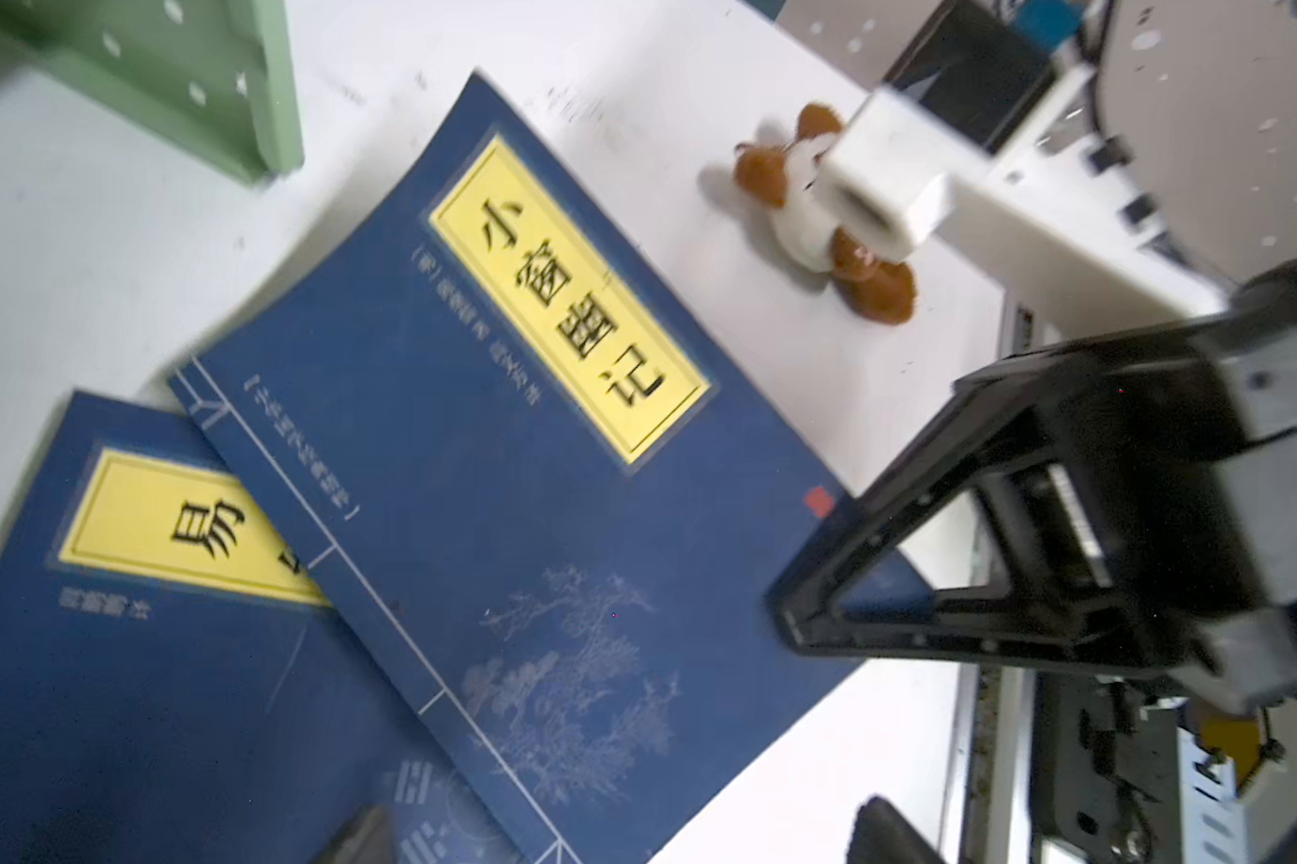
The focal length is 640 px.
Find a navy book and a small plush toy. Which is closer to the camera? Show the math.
Navy book: at (526, 473), depth ≈ 18.2 cm
Small plush toy: at (778, 170), depth ≈ 29.8 cm
Compare the depths: 18.2 < 29.8
Answer: navy book
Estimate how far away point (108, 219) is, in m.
0.214
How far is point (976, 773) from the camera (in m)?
0.261
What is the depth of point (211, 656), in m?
0.172
